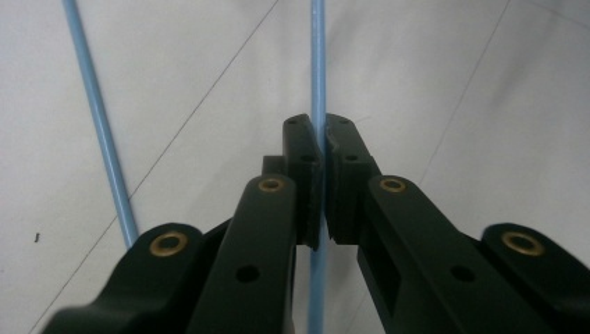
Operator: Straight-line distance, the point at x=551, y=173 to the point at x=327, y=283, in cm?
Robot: about 10.1 centimetres
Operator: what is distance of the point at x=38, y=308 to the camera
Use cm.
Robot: about 10.3 centimetres
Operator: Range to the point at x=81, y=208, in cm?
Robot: about 11.2 centimetres
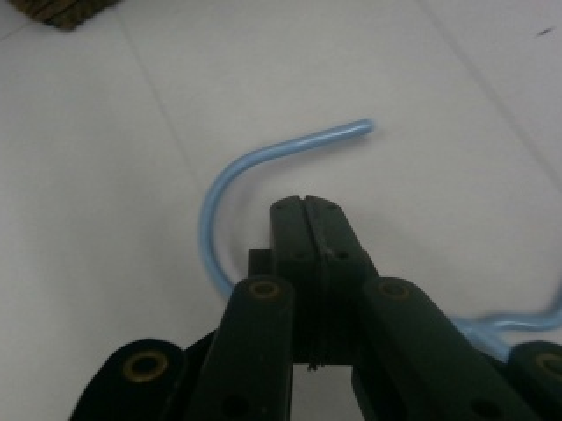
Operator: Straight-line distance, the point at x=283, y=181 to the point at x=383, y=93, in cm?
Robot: about 4.2 centimetres
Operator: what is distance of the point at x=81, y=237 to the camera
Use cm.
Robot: about 12.4 centimetres
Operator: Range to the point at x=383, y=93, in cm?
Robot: about 12.0 centimetres
